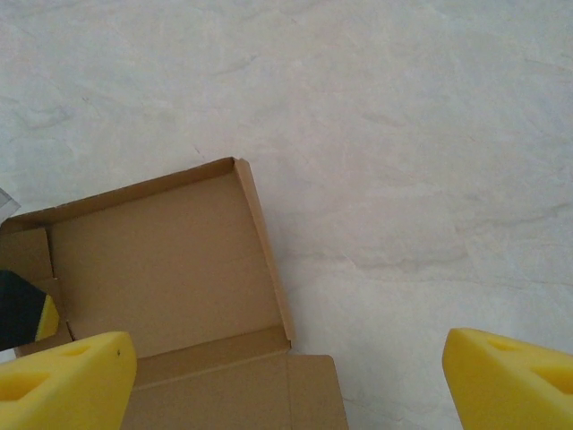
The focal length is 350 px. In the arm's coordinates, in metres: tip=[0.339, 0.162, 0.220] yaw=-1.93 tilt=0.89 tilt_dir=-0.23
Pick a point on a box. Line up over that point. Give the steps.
Box: at (164, 260)
Where the gripper would land: (327, 365)
Offset right in the image ≈ -0.144 m
Offset up in the image ≈ 0.090 m
Image right, in the arm's axes = (cos(yaw), sin(yaw)) = (cos(-1.93), sin(-1.93)) = (-0.352, -0.936)
Image up, in the arm's axes = (-sin(yaw), cos(yaw)) = (0.936, -0.352)
Move = offset right × image right + offset up × image up = -0.144 × (-0.352, -0.936) + 0.090 × (0.936, -0.352) = (0.135, 0.103) m
Goal = tip + move = (0.339, 0.162) + (0.135, 0.103) = (0.474, 0.265) m
Length of the move = √(0.135² + 0.103²) = 0.170 m
Lined up to begin with (within 0.02 m)? 0.170 ≥ 0.02, so no
